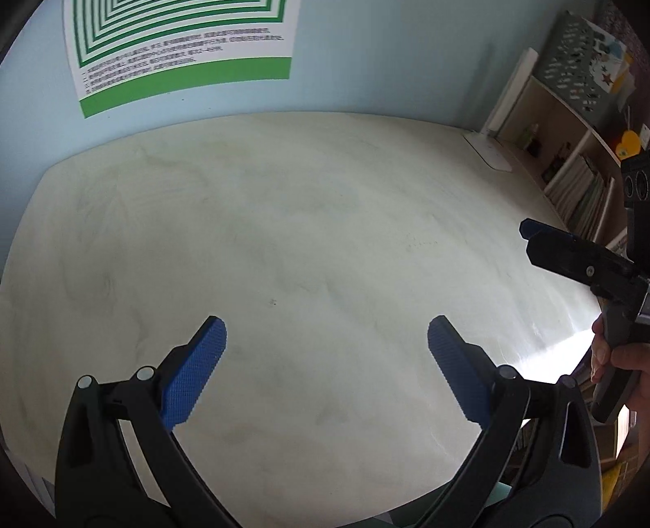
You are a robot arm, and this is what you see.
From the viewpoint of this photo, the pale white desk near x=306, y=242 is 29.9cm away.
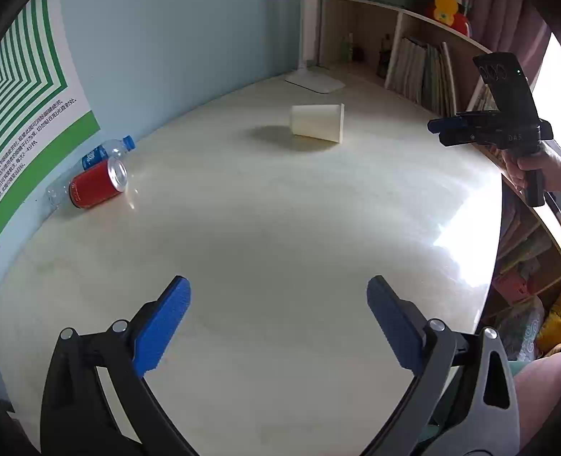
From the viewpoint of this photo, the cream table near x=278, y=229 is 26.8cm away.
